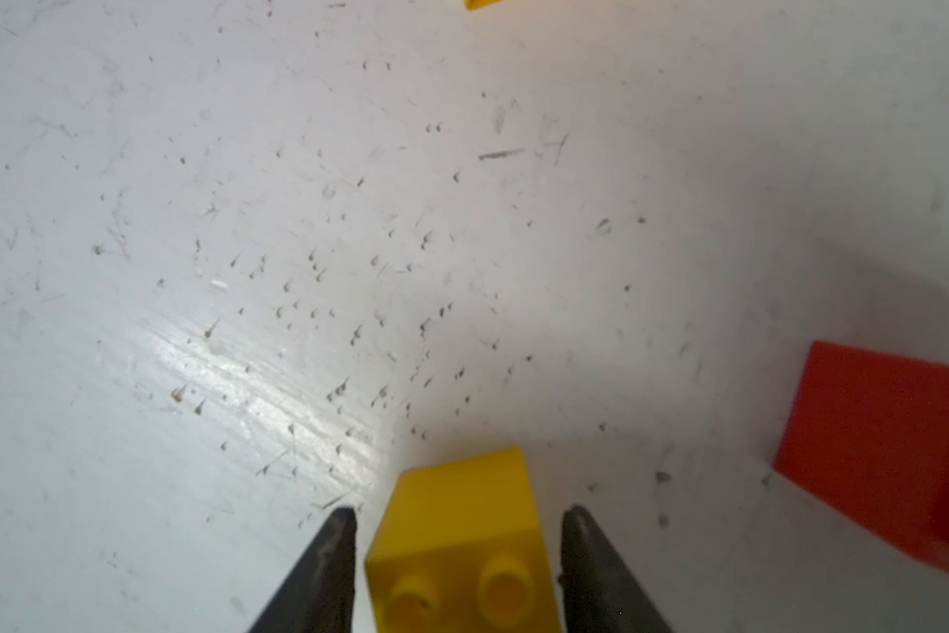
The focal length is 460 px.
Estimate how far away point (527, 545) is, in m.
0.078
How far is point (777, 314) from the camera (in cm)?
11.5
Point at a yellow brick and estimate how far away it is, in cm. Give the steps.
Pixel: (460, 586)
Endpoints: (372, 601), (547, 565)
Size in pixels = √((547 - 372)² + (601 - 565)²) = 179 px
True size ≈ 3.0 cm
Depth = focal length × true size / size in pixels = 460 × 3.0 / 179 = 7.7 cm
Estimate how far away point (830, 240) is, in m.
0.115
